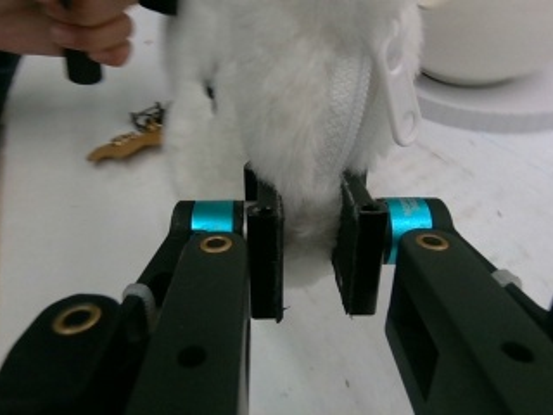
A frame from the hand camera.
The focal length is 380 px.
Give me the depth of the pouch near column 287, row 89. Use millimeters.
About 93 mm from the camera.

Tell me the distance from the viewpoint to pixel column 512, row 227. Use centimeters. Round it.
19 cm or so.

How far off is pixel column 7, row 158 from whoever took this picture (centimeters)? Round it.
I'd say 28 cm.

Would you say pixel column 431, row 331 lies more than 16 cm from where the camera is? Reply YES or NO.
NO

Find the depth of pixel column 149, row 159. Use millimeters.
Somewhere near 262 mm.

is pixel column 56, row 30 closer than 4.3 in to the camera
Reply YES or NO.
NO

